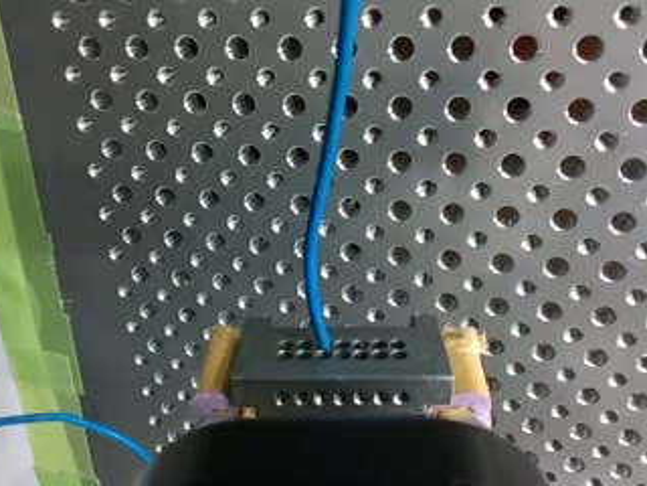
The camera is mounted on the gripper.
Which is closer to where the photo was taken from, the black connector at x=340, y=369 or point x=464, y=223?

The black connector at x=340, y=369

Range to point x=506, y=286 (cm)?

24.2 cm

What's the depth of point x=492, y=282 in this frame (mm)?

242 mm

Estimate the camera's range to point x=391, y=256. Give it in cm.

25.0 cm

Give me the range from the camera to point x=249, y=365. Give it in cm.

12.0 cm

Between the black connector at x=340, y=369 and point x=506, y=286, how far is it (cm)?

14.3 cm

